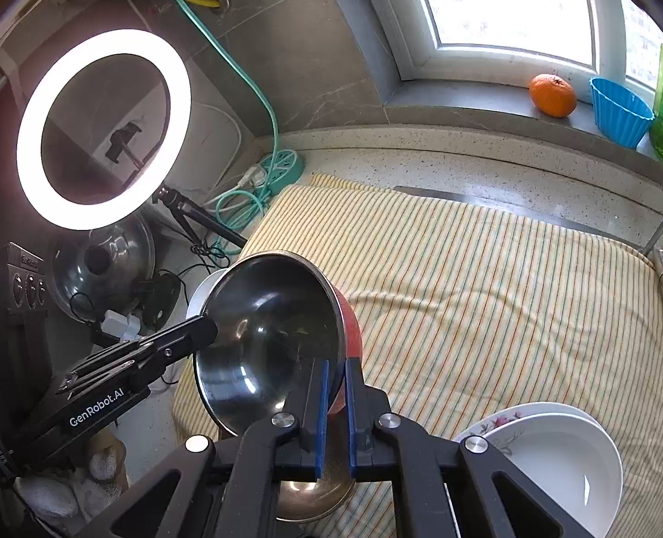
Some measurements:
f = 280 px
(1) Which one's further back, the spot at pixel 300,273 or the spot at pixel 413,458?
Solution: The spot at pixel 300,273.
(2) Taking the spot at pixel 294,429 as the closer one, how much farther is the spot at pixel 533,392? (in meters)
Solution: Approx. 0.114 m.
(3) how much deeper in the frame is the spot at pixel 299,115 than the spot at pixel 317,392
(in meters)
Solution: Approx. 0.421 m.
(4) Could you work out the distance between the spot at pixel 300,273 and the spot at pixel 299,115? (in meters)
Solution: Approx. 0.475 m.
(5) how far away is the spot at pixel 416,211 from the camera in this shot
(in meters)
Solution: Approx. 0.342 m.
